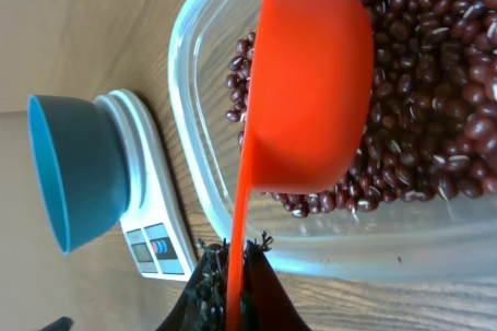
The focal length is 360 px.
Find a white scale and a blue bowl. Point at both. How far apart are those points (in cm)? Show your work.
White scale: at (152, 224), depth ≈ 37.3 cm
Blue bowl: at (77, 146), depth ≈ 31.2 cm
Offset in the image plane ≈ 9.8 cm
Depth offset = 37.3 − 31.2 = 6.1 cm
Distance = √(offset in the image plane² + depth offset²) = √(9.8² + 6.1²) = 11.5 cm
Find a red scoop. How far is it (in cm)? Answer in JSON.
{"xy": [312, 66], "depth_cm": 9.1}
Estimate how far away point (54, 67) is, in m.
0.76
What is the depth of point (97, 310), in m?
0.81
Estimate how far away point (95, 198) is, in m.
0.32
